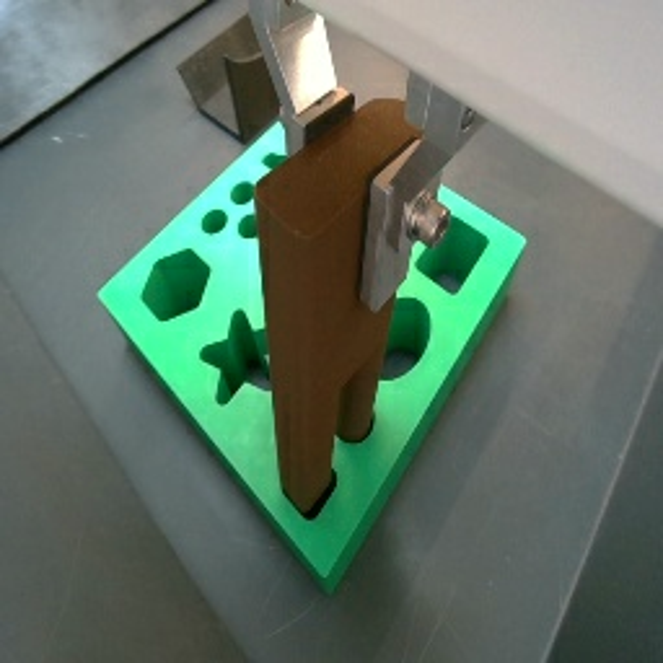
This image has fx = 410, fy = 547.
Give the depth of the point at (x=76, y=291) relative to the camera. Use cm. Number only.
37.6
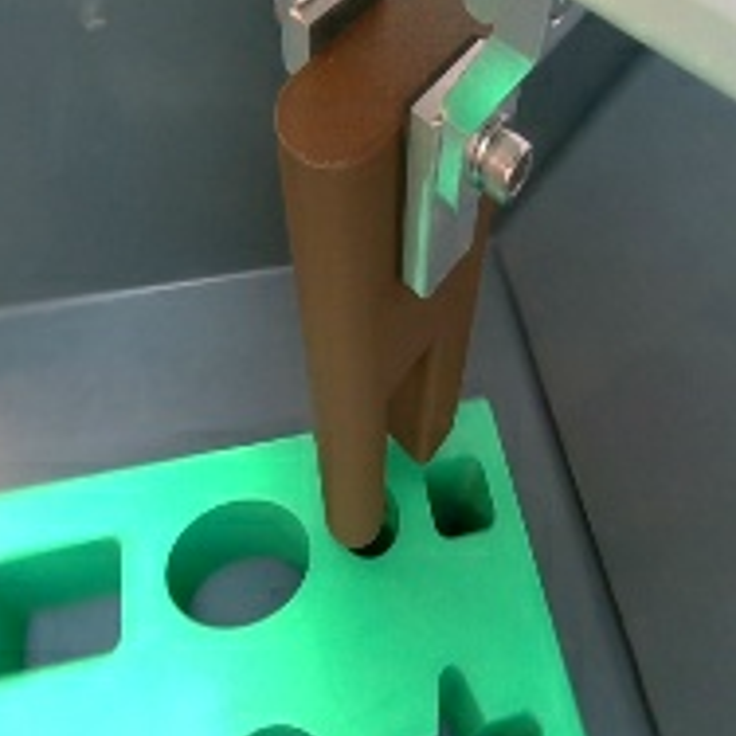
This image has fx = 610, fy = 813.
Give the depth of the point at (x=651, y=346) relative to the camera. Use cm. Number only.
30.3
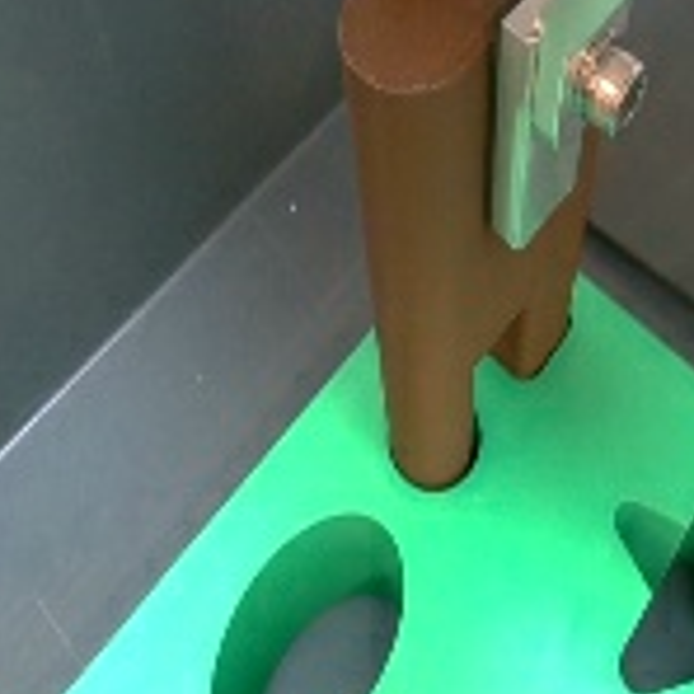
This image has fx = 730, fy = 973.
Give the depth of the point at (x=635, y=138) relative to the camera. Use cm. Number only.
27.7
